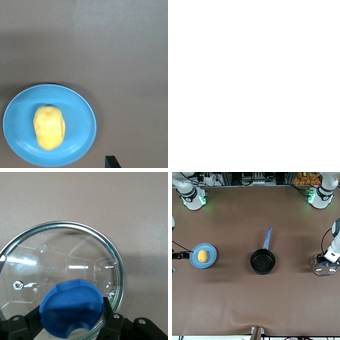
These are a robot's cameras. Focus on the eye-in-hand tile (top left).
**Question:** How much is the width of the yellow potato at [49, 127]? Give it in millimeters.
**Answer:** 64 millimetres.

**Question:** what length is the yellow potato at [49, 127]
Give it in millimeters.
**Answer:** 91 millimetres.

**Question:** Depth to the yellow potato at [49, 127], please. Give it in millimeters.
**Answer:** 380 millimetres.

